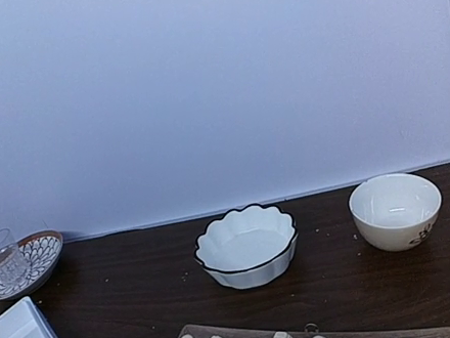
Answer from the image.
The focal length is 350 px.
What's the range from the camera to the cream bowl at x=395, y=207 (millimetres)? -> approx. 433 millimeters
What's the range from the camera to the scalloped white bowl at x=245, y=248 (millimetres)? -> approx. 492 millimeters
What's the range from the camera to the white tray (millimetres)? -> approx. 436 millimeters
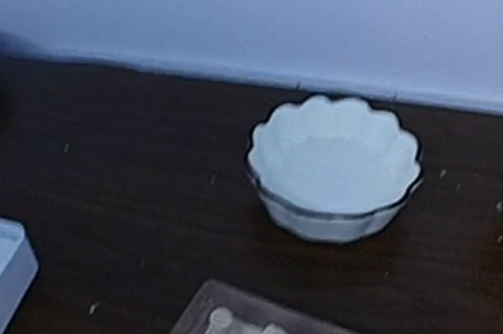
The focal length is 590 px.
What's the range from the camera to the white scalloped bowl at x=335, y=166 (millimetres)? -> approx. 493 millimeters
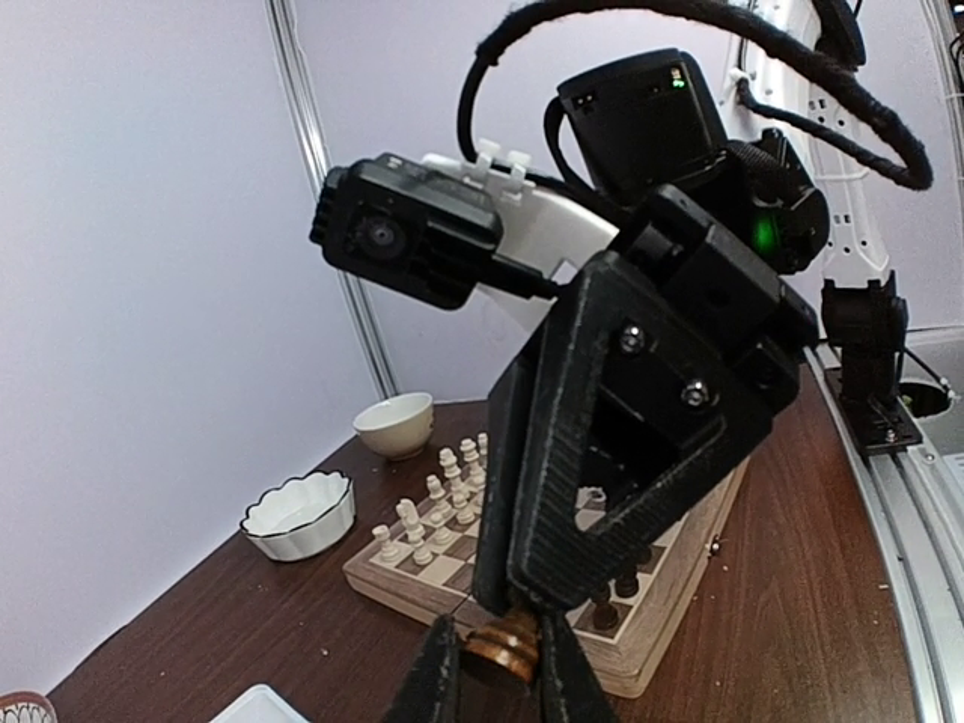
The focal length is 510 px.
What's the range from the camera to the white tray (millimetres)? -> approx. 269 millimeters
